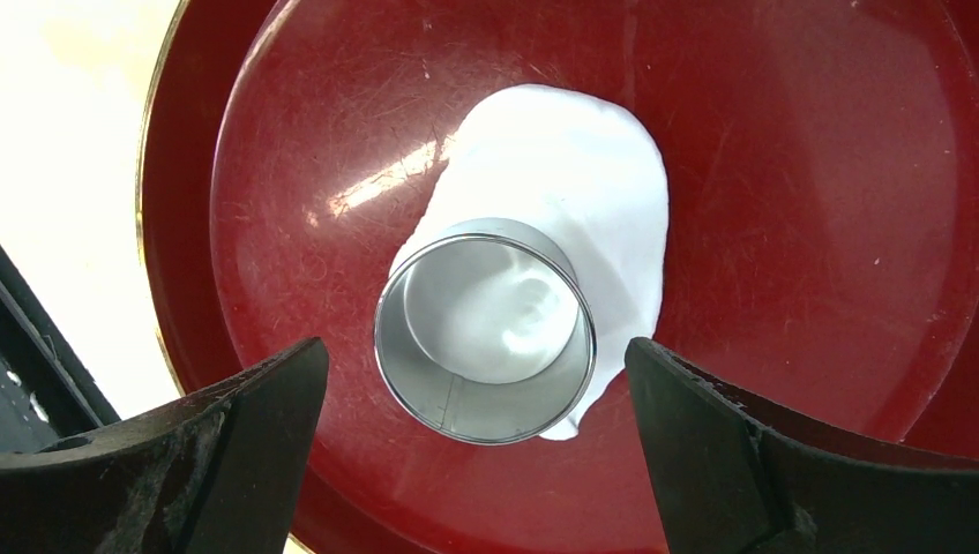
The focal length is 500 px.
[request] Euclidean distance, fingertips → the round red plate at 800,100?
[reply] It measures 138 mm.
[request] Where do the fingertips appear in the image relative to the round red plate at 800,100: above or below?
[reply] The fingertips appear below the round red plate at 800,100 in the image.
